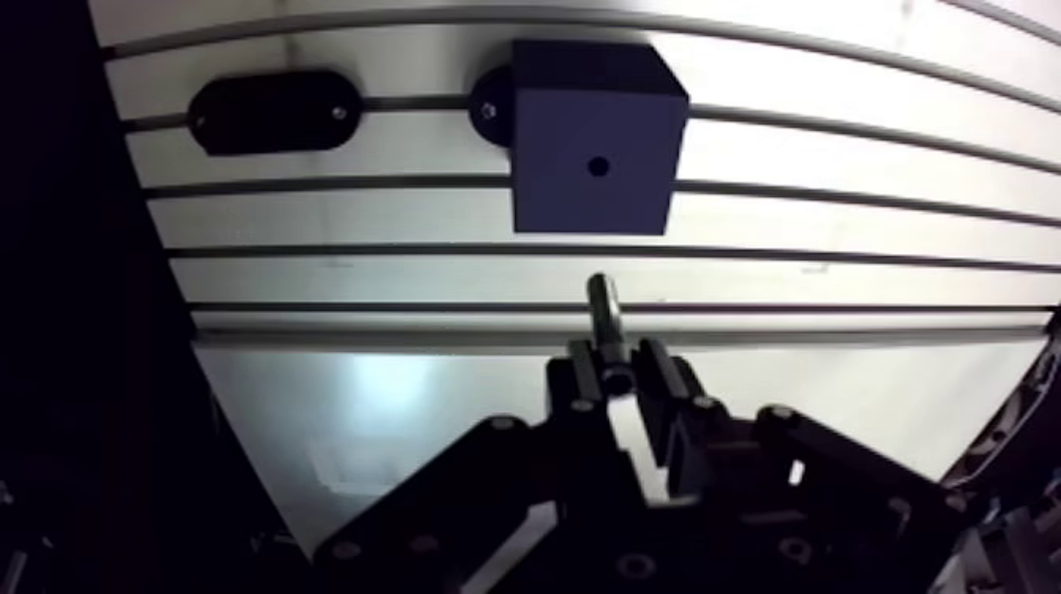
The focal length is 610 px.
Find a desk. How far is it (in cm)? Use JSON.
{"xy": [884, 356], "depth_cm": 44.0}
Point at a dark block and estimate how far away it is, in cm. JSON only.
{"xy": [597, 112], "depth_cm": 24.6}
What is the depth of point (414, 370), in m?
0.44
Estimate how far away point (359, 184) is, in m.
0.35
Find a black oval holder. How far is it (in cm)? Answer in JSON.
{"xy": [273, 112], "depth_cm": 29.7}
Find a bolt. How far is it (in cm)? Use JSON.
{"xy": [603, 308], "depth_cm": 18.8}
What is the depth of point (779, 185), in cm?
35.4
